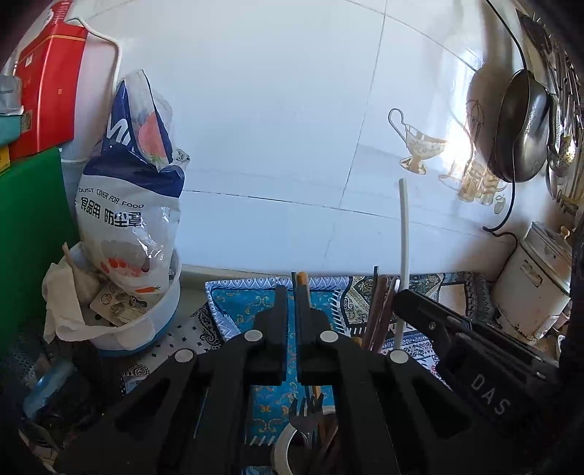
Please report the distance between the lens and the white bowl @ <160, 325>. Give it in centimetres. Somewhere near 20.7 cm.
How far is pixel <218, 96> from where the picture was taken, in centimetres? 21.5 cm.
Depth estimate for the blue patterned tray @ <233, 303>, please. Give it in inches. 13.3 in from the camera.
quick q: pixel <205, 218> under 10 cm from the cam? Nope.
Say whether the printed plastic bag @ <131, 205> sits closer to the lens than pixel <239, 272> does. Yep.
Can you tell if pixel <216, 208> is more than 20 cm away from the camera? Yep.
